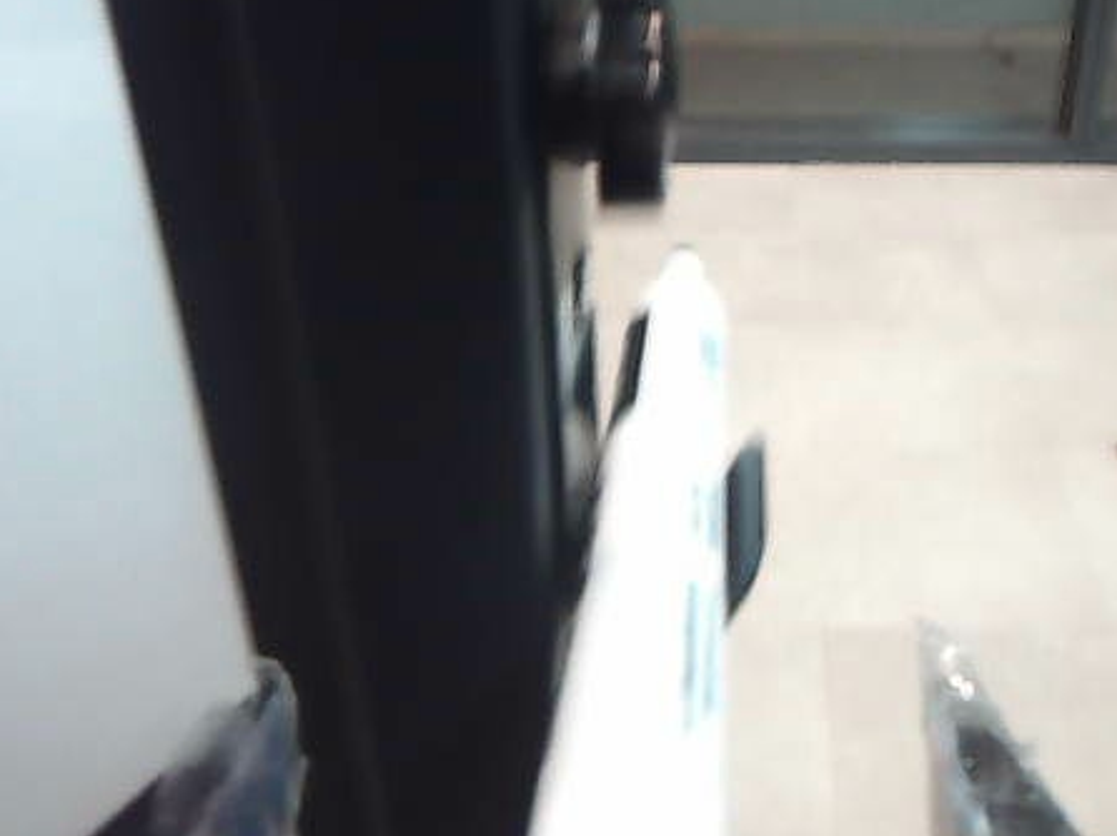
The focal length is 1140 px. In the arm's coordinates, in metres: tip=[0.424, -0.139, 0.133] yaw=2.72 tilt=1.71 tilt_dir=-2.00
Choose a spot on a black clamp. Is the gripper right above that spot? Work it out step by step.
Black clamp: at (619, 63)
Going straight down, the gripper lands at: (606, 704)
Error right in the picture ≈ 0.002 m
Error up in the picture ≈ 0.018 m
Picture right, in the arm's axes = (cos(yaw), sin(yaw)) = (cos(2.72), sin(2.72)) = (-0.912, 0.409)
Picture up, in the arm's axes = (-sin(yaw), cos(yaw)) = (-0.409, -0.912)
Move = error right × picture right + error up × picture up = 0.002 × (-0.912, 0.409) + 0.018 × (-0.409, -0.912) = (-0.009, -0.016) m
New position = tip + move = (0.424, -0.139) + (-0.009, -0.016) = (0.415, -0.155) m
Distance to move = √((-0.009)² + (-0.016)²) = 0.018 m
Lined up (within 0.02 m)? 0.018 < 0.02, so yes
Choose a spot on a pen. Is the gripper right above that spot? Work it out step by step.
Pen: at (654, 589)
Going straight down, the gripper lands at: (606, 704)
Error right in the picture ≈ 0.003 m
Error up in the picture ≈ 0.013 m
Picture right, in the arm's axes = (cos(yaw), sin(yaw)) = (cos(2.72), sin(2.72)) = (-0.912, 0.409)
Picture up, in the arm's axes = (-sin(yaw), cos(yaw)) = (-0.409, -0.912)
Move = error right × picture right + error up × picture up = 0.003 × (-0.912, 0.409) + 0.013 × (-0.409, -0.912) = (-0.008, -0.011) m
New position = tip + move = (0.424, -0.139) + (-0.008, -0.011) = (0.416, -0.150) m
Distance to move = √((-0.008)² + (-0.011)²) = 0.014 m
Lined up (within 0.02 m)? 0.014 < 0.02, so yes
